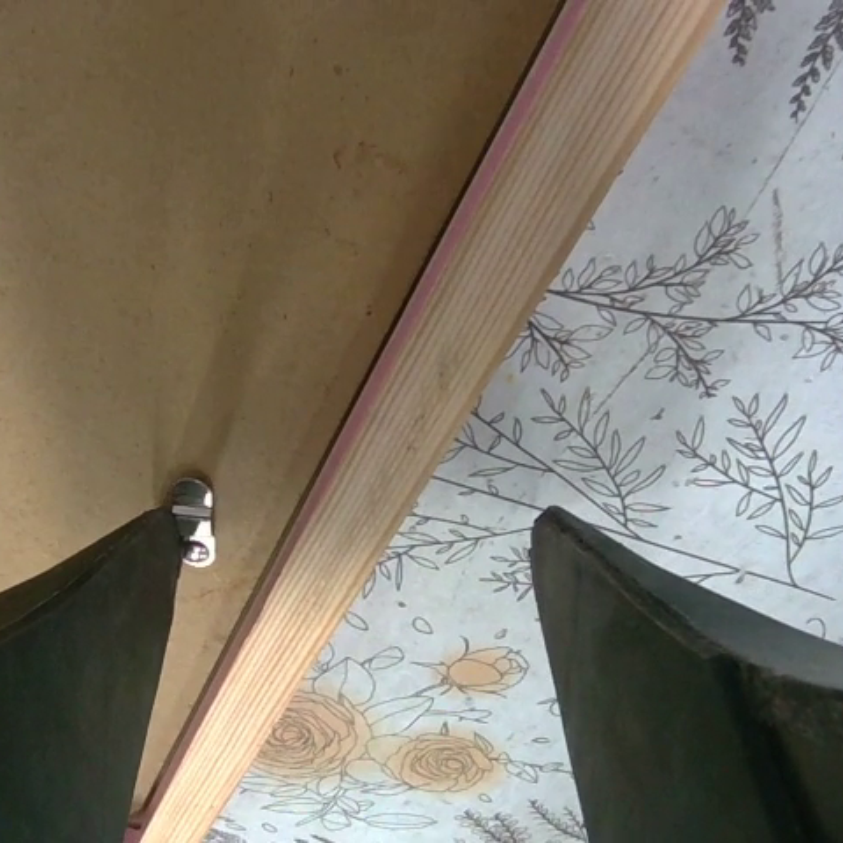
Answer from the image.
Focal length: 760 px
Q: L/R offset to the small metal clip from the tips? Answer in a sentence.
A: Centering the tool tip on the small metal clip calls for a sideways translation of 0.032 metres to the left.
Q: What is the depth value of the small metal clip? Answer in a sentence.
A: By my estimate, the small metal clip is 0.151 metres from the camera.
